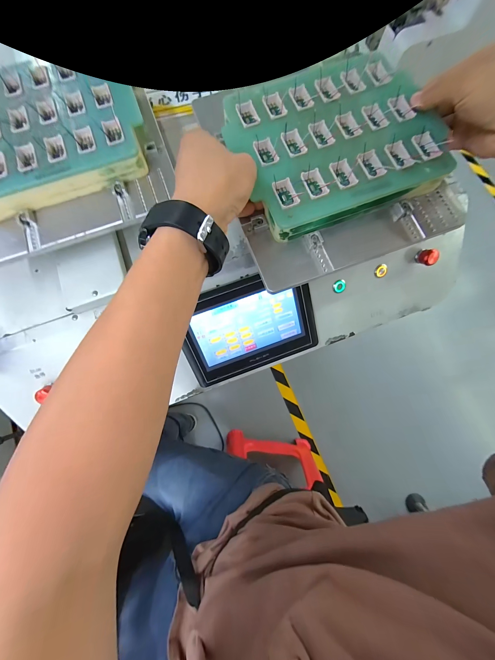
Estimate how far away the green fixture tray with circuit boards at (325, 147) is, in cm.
25.6
